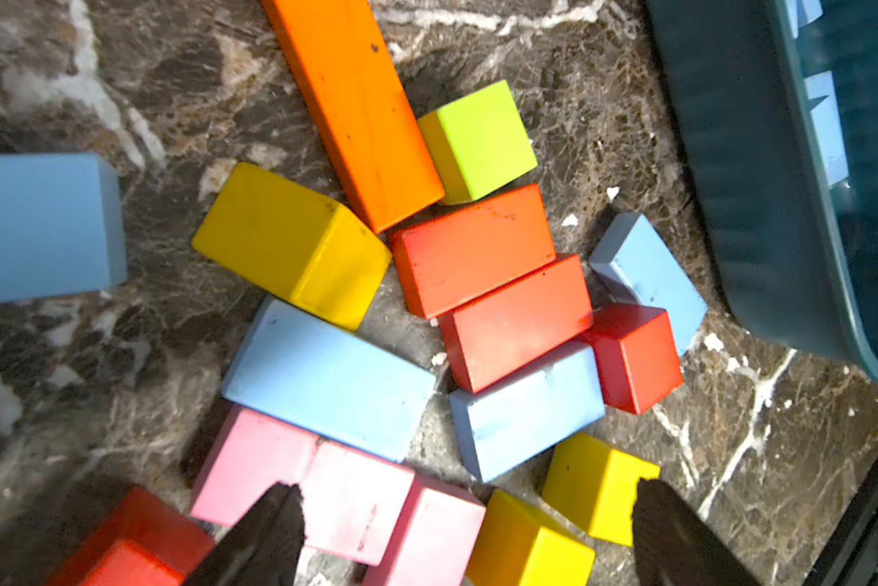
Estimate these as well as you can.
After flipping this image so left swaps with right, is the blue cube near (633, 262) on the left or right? left
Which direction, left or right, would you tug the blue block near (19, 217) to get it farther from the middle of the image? left
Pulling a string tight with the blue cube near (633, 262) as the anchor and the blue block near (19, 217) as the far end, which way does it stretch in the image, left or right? left
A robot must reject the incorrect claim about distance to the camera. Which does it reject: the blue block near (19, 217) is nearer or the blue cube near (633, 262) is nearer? the blue cube is nearer
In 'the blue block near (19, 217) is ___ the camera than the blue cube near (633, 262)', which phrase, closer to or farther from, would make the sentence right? closer to
